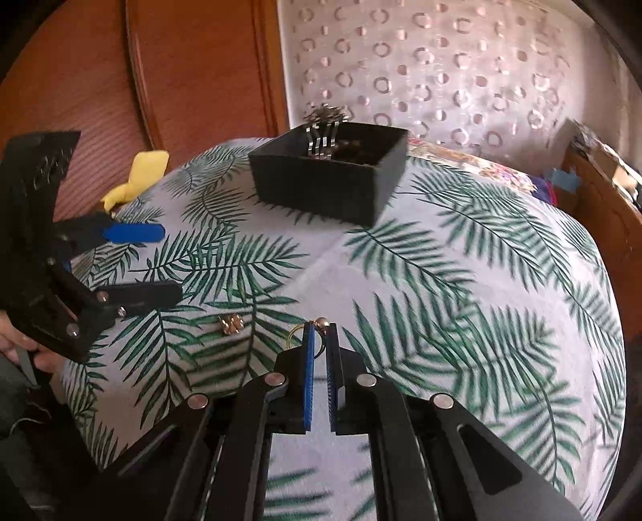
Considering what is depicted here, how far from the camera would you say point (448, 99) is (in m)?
1.353

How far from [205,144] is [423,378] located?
3.753 ft

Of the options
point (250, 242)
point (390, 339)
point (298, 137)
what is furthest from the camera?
point (298, 137)

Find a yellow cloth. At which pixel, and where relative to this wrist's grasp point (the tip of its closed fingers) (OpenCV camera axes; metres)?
[136,176], offset (-0.484, -0.282, 0.352)

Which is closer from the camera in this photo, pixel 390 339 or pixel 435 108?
pixel 390 339

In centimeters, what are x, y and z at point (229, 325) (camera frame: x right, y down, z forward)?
(-5.9, 3.6, 15.0)

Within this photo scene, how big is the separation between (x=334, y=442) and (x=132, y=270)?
9.43 inches

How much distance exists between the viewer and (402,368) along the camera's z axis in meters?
0.124

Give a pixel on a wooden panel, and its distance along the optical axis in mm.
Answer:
(180, 80), 638 mm

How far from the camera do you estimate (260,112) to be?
3.664ft

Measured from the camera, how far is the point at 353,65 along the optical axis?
1.480m

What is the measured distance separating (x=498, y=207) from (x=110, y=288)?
346 mm

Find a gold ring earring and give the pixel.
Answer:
(295,333)

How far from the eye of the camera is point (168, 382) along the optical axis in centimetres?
12.5

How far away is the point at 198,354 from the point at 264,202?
0.554 ft

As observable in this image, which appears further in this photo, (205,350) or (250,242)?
(250,242)

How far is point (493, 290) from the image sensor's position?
0.151 metres

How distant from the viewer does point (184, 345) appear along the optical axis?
0.470 ft

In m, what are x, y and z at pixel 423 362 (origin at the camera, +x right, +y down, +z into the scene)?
(0.059, 0.053, 0.125)

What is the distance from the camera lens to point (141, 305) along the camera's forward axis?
10.7cm
